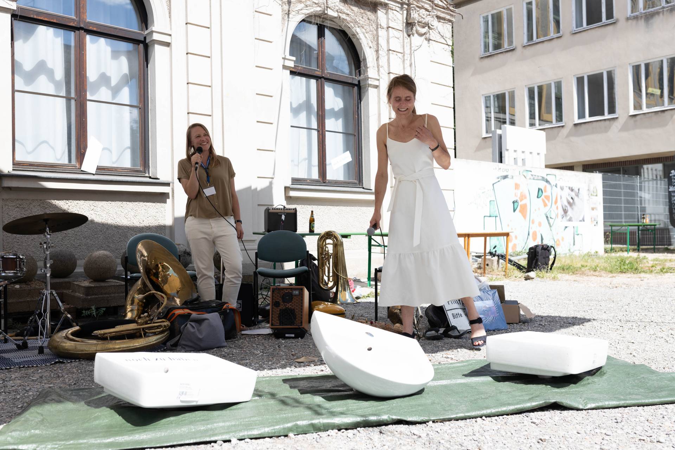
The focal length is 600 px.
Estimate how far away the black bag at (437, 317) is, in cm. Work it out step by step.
Edge pixels: (426, 307), (450, 326)
Physical size: about 26.9 cm
Size in pixels = sqrt((450 - 426)^2 + (326 - 307)^2) = 31 px
Distance from the camera = focal length * physical size / size in pixels = 600 * 26.9 / 31 = 520.6 cm
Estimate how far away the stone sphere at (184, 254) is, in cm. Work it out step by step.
Edge pixels: (181, 243), (185, 269)
Physical size: about 30.9 cm
Size in pixels = sqrt((185 - 181)^2 + (269 - 243)^2) = 26 px
Distance from the camera = focal length * physical size / size in pixels = 600 * 30.9 / 26 = 713.1 cm
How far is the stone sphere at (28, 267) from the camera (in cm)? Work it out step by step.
Edge pixels: (32, 255), (22, 282)
Physical size: about 28.8 cm
Size in pixels = sqrt((32 - 22)^2 + (282 - 255)^2) = 29 px
Distance from the camera = focal length * physical size / size in pixels = 600 * 28.8 / 29 = 595.9 cm
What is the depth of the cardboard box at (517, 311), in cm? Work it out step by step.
Edge pixels: (504, 314), (535, 314)
Physical size: about 30.6 cm
Size in pixels = 535 - 504 = 31 px
Distance from the camera = focal length * physical size / size in pixels = 600 * 30.6 / 31 = 592.3 cm
